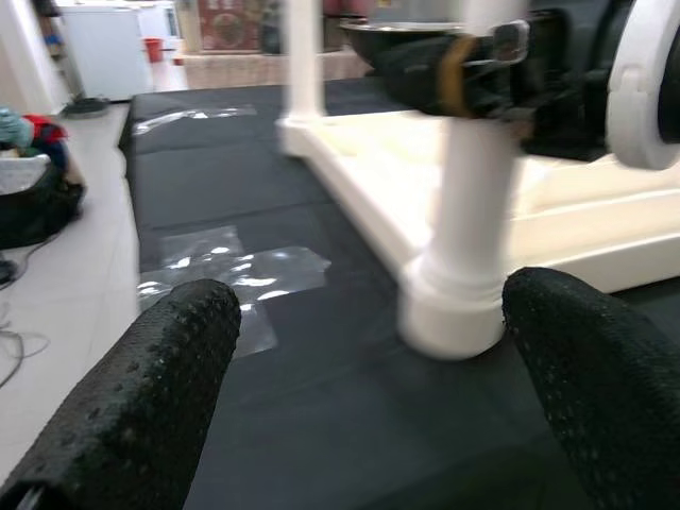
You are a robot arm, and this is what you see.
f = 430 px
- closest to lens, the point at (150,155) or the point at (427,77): point at (427,77)
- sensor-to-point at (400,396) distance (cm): 21.3
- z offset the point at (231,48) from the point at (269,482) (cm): 106.8
